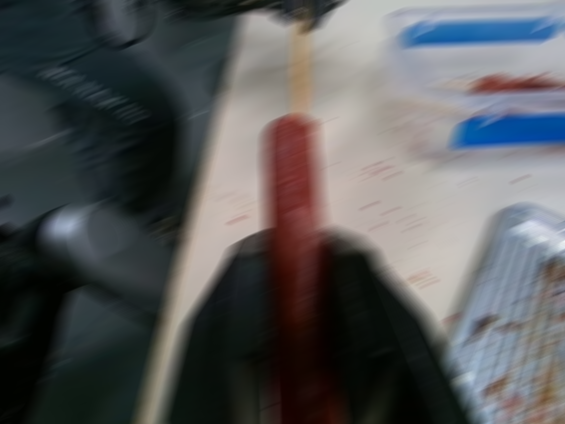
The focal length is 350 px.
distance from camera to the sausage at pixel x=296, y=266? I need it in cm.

Estimated at 8.2 cm.

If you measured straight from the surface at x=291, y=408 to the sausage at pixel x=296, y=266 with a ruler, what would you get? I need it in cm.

3.1 cm

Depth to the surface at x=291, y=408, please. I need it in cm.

Depth: 7.5 cm.

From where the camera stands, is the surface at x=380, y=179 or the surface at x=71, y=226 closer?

I'd say the surface at x=380, y=179.

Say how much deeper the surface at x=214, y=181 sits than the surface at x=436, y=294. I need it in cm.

The surface at x=214, y=181 is 5.8 cm farther back.

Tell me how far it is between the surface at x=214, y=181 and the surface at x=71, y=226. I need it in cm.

18.1 cm or so.

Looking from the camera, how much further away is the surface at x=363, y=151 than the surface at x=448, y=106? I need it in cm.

The surface at x=363, y=151 sits 5.1 cm further back.

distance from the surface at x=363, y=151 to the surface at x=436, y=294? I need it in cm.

I get 13.1 cm.

